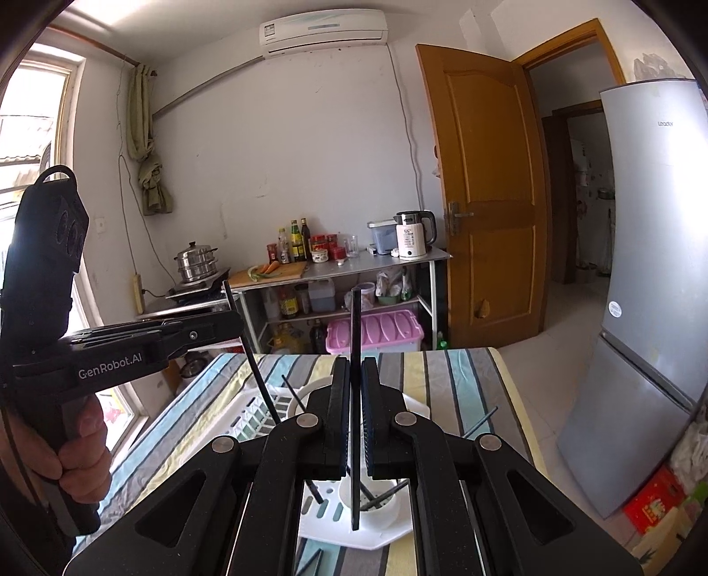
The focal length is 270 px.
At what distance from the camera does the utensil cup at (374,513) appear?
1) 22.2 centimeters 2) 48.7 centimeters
1
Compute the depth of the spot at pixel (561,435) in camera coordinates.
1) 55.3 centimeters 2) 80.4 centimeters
2
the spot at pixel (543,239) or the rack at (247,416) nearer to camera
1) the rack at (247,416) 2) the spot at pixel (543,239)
1
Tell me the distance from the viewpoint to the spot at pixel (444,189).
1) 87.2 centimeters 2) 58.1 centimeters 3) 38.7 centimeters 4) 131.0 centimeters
4
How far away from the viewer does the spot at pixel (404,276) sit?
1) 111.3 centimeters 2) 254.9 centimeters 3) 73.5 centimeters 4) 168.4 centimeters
4
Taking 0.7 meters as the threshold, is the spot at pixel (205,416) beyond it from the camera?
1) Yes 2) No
2
